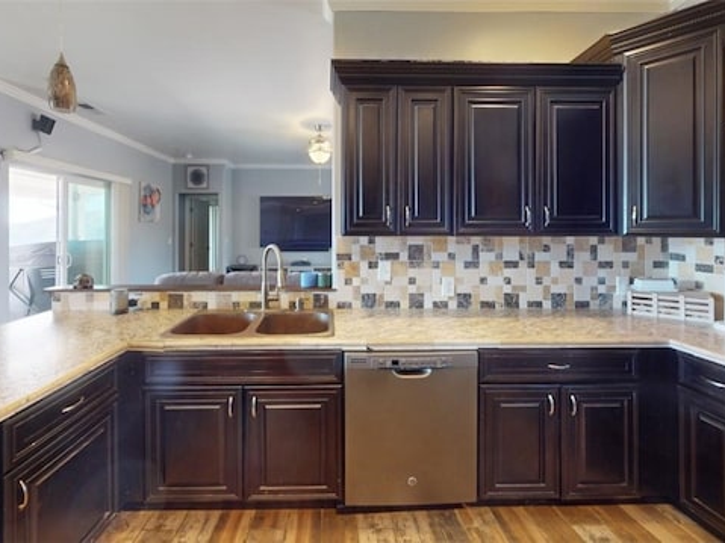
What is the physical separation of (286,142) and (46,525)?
5.96 meters

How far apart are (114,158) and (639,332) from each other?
620 centimetres

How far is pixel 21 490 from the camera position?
1410mm

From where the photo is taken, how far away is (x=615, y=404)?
2349 mm

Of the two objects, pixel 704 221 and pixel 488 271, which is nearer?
pixel 704 221

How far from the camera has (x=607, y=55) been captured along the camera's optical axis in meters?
2.71

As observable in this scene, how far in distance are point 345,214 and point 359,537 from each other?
156 centimetres

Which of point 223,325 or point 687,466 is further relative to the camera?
point 223,325

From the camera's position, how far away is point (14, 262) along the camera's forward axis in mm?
4860

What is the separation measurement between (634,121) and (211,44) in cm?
267

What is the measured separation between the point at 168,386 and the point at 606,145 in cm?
253

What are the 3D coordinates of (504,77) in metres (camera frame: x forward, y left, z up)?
(2.66, -0.75, 1.03)

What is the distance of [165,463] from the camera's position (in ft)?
7.24

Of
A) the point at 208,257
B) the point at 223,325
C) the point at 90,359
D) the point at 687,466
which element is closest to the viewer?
the point at 90,359

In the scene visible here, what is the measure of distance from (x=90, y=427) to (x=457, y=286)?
2103 mm

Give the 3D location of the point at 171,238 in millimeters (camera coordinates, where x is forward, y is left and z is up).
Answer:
(8382, 3328, 581)

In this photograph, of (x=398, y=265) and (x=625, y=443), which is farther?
(x=398, y=265)

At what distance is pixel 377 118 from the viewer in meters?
2.63

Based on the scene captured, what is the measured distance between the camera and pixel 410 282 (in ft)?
10.00

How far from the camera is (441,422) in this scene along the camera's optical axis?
89.1 inches

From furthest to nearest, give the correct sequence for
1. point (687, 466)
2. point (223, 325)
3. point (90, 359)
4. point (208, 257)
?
point (208, 257) → point (223, 325) → point (687, 466) → point (90, 359)

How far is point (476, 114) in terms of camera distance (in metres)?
2.67

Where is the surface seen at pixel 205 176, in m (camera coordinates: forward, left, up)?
(8.38, 2.74, 1.65)
